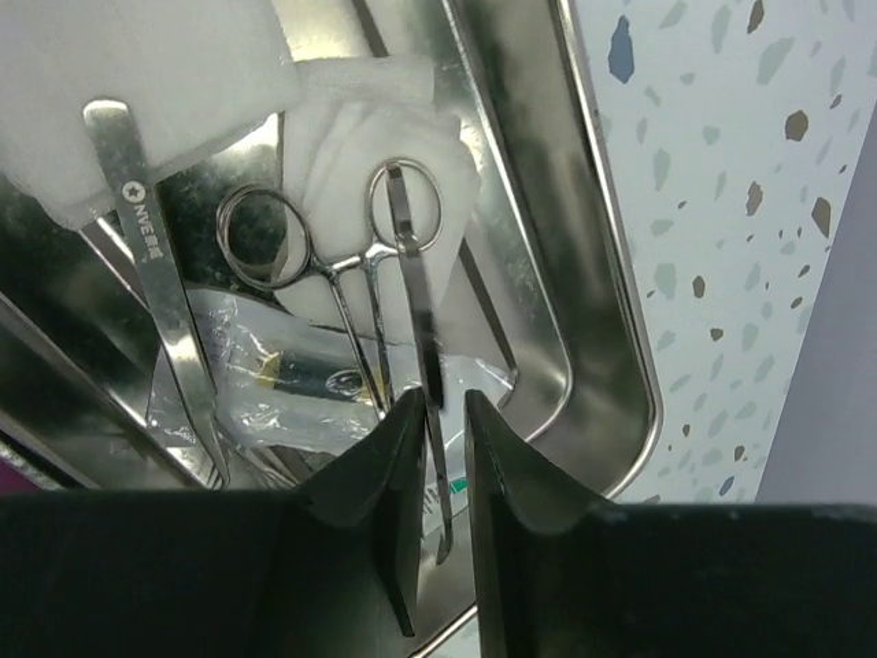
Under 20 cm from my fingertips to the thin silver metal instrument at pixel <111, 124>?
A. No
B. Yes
B
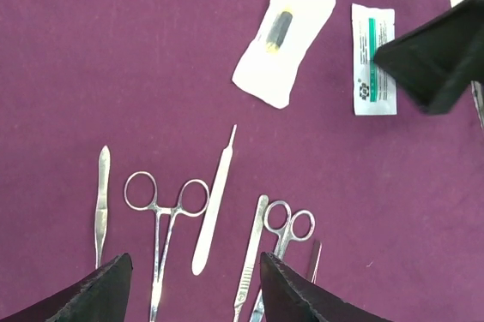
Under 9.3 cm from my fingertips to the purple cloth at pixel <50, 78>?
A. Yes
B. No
B
